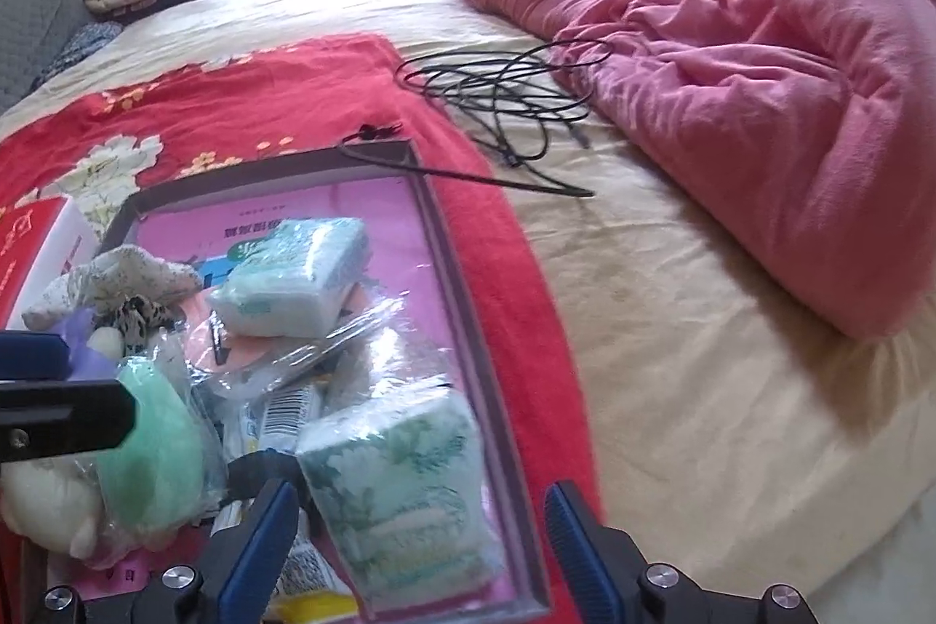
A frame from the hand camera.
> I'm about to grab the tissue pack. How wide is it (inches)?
Maybe 2.1 inches.
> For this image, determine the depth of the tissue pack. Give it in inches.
5.2 inches from the camera.
